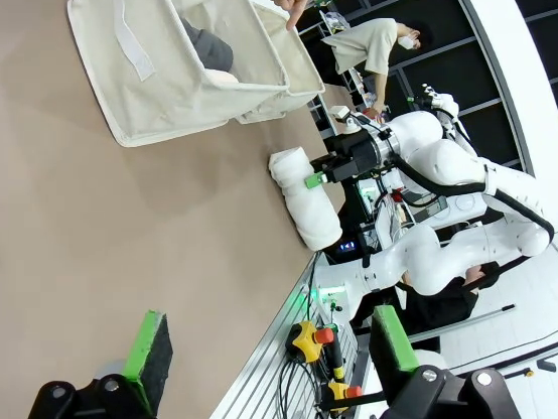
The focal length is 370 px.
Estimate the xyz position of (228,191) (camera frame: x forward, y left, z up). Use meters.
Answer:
(0.559, 0.078, 0.027)

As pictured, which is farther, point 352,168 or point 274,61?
point 352,168

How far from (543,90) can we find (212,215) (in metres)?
4.398

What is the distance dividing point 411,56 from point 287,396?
13.556 ft

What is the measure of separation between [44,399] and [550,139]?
4759 mm

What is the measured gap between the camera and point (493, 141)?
390.9cm

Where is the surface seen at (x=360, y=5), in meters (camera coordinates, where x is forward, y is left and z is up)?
(3.782, -0.970, 2.401)

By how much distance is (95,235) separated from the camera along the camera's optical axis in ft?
1.035

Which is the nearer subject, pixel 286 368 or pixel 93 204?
pixel 93 204

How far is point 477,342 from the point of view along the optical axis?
2863mm

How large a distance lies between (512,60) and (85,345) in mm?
4505

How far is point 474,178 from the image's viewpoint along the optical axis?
645mm

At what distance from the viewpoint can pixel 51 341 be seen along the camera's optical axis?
0.237 meters

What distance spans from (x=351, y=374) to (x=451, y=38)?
3.975 metres

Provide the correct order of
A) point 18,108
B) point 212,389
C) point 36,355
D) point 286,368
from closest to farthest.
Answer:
point 36,355, point 18,108, point 212,389, point 286,368

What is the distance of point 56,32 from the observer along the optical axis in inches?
13.03

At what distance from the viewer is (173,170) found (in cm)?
45.7

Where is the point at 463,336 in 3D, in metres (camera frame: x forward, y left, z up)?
(3.023, -1.764, -1.194)

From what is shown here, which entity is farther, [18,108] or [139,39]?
[139,39]

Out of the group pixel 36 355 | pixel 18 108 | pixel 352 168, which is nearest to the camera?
pixel 36 355

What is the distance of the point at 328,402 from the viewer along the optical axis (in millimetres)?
796

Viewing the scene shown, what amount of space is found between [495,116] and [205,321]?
449.8 cm

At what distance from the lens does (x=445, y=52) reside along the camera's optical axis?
12.214 ft
